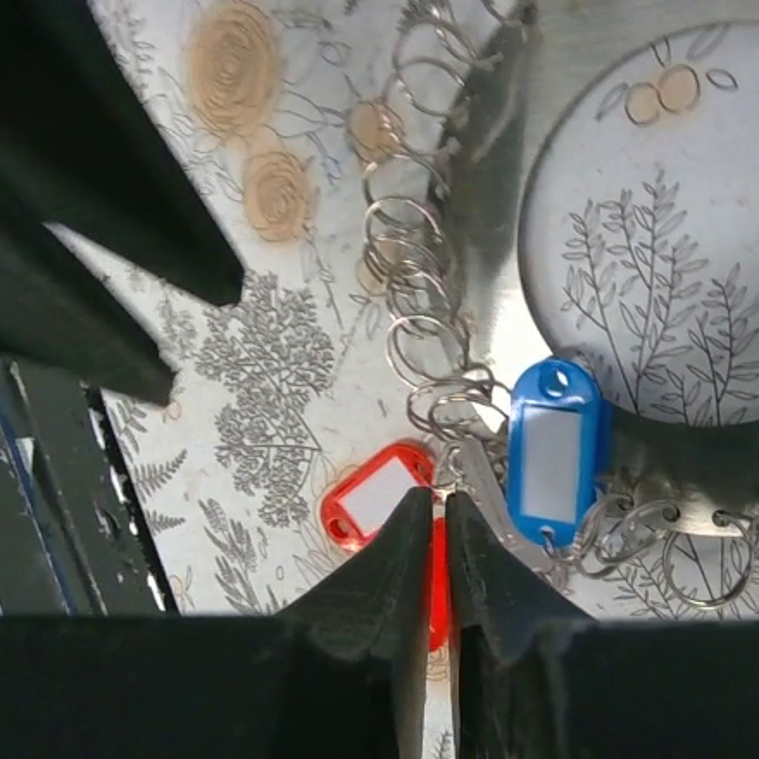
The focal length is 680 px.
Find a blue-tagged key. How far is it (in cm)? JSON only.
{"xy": [559, 430], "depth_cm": 16.6}
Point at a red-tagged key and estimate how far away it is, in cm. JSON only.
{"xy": [363, 499], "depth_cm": 21.1}
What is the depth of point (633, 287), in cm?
16.2
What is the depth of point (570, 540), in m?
0.172
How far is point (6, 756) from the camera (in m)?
0.030
